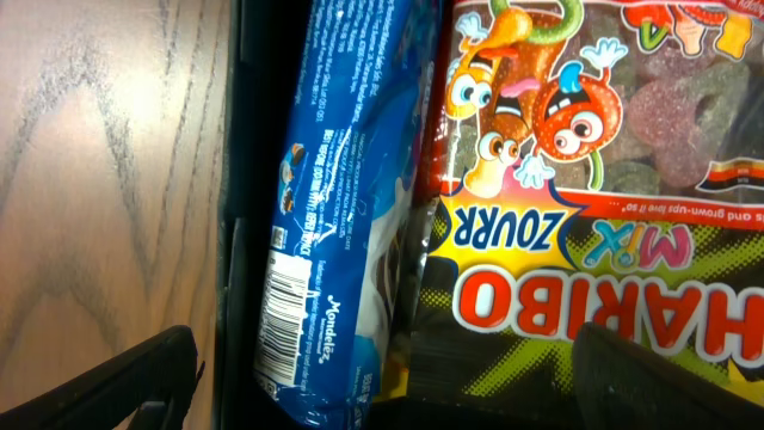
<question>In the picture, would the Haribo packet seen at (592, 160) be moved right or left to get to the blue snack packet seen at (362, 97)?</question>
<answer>left</answer>
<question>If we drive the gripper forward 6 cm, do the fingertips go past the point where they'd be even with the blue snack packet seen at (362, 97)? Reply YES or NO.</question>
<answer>YES.</answer>
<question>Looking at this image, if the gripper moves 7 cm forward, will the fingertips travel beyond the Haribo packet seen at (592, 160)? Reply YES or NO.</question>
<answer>YES.</answer>
